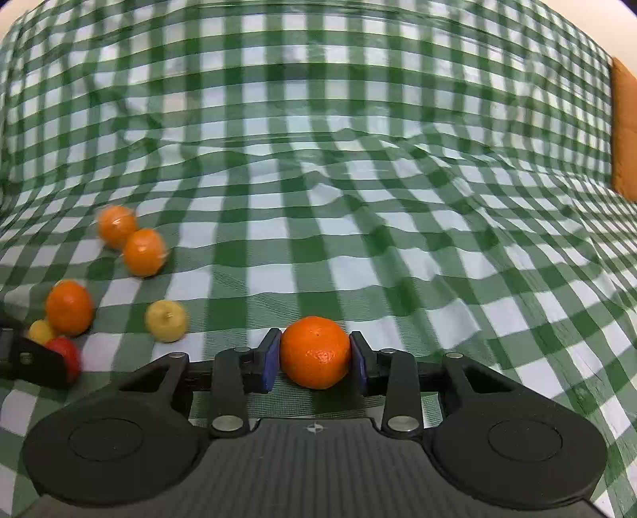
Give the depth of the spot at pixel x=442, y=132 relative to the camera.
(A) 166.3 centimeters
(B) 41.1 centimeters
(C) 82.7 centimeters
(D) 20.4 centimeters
(B) 41.1 centimeters

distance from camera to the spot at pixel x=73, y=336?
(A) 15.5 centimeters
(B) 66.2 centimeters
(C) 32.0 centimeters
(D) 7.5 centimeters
(A) 15.5 centimeters

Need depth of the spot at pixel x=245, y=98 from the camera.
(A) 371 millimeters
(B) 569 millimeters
(A) 371 millimeters

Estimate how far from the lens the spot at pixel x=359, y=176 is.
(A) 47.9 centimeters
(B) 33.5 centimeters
(B) 33.5 centimeters

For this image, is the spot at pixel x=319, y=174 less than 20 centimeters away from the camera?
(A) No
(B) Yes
(A) No

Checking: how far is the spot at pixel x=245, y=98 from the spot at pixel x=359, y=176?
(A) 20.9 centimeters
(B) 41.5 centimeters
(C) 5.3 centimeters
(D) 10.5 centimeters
(A) 20.9 centimeters

